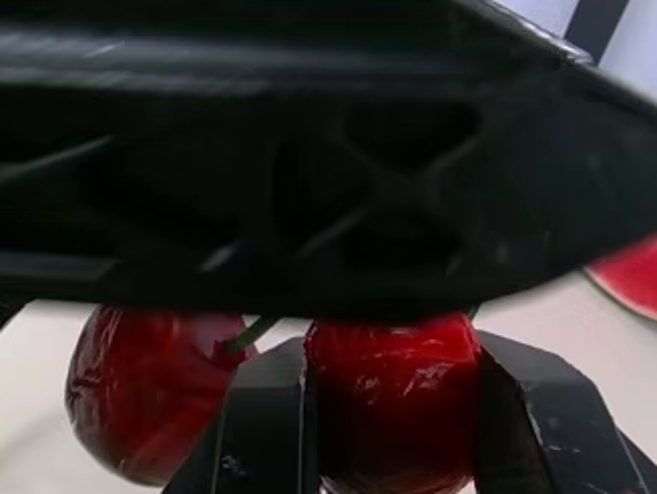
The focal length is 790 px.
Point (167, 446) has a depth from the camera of 96 mm.
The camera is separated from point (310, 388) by 81 mm.
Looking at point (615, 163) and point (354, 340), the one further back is point (354, 340).
